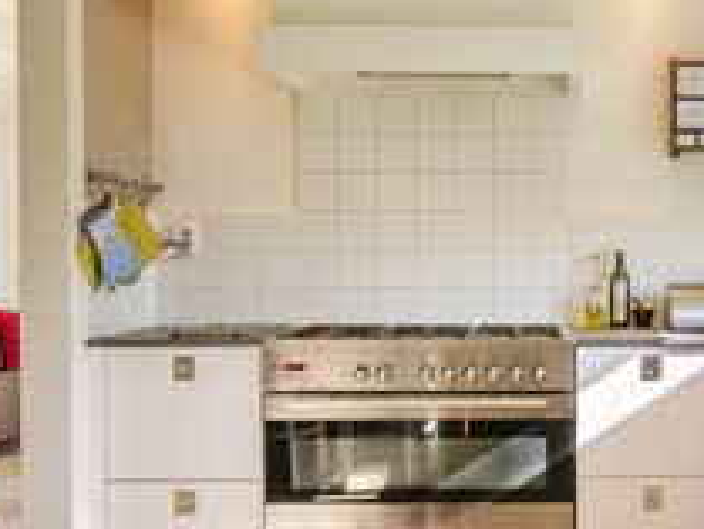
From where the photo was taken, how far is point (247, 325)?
376 centimetres

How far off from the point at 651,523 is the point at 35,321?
1886 millimetres

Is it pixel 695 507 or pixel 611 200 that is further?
pixel 611 200

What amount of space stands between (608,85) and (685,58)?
288 mm

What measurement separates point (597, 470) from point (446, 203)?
3.57ft

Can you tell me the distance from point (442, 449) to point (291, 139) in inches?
48.6

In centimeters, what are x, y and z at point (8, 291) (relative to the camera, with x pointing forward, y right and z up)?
(816, -236, -18)

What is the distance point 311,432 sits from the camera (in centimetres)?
328

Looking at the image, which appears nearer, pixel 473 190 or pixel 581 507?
pixel 581 507

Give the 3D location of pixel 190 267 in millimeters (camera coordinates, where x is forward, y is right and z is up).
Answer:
(3850, -526, -9)

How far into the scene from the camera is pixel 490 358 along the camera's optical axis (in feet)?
10.4

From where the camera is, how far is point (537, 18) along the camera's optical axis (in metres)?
3.19

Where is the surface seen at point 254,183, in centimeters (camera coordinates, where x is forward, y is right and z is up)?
(380, -31, 28)

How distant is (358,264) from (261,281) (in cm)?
34

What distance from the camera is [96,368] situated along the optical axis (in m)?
3.34

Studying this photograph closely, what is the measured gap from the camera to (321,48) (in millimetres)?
3212

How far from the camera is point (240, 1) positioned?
12.4 feet

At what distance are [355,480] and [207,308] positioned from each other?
91 centimetres

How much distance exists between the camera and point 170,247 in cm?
374

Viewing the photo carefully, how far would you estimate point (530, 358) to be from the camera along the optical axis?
3158mm
